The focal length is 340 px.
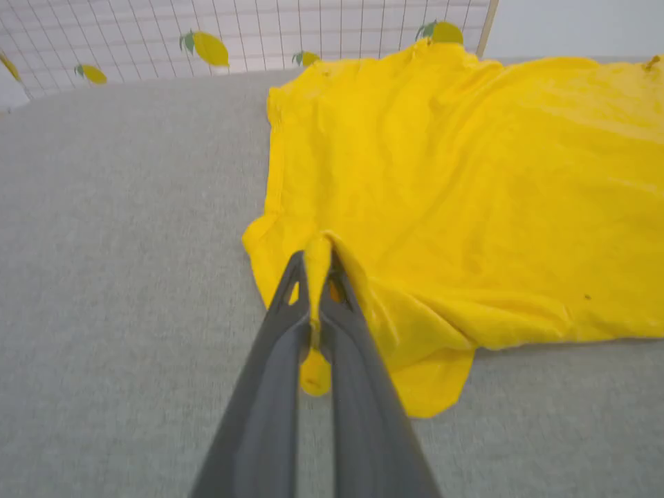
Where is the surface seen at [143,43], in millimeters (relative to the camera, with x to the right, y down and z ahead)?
(-479, -525, 788)

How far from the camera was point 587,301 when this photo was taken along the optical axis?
0.202 metres

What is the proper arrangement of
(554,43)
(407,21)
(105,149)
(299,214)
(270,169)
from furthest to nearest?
(554,43)
(407,21)
(105,149)
(270,169)
(299,214)

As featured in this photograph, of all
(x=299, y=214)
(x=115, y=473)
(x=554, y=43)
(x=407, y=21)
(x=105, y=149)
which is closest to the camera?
(x=115, y=473)

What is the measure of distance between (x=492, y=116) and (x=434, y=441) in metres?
0.260

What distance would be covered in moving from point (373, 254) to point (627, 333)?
0.142 meters

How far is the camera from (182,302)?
198 mm

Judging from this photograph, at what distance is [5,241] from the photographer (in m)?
0.225

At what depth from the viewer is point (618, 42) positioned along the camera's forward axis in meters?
1.013

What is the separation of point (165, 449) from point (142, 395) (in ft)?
0.099

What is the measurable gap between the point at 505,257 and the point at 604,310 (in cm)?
5.7

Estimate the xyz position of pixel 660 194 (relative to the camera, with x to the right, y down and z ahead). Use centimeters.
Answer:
(22.7, -3.8, 24.2)

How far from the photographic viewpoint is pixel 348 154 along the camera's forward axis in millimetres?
263

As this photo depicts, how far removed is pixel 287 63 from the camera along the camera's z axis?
850 millimetres

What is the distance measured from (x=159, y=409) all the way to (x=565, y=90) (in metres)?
0.424

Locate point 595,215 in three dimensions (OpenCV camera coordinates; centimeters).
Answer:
(17.7, -2.3, 23.7)

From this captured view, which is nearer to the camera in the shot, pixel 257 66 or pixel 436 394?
pixel 436 394

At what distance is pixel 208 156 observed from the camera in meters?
0.280

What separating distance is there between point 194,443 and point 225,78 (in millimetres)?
383

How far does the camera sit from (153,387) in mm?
172

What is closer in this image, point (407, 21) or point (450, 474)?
point (450, 474)

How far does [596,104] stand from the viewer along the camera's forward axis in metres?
0.318
